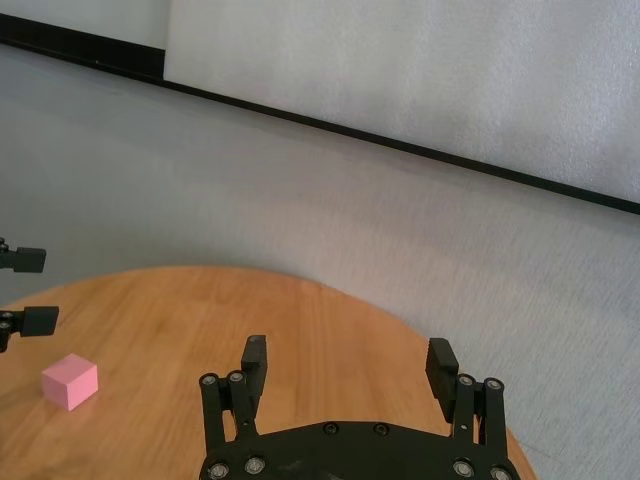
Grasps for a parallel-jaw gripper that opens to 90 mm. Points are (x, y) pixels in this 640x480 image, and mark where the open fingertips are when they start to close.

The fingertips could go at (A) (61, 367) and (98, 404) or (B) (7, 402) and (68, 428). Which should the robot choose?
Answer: A

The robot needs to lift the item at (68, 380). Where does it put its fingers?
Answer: [[38, 421], [102, 364]]

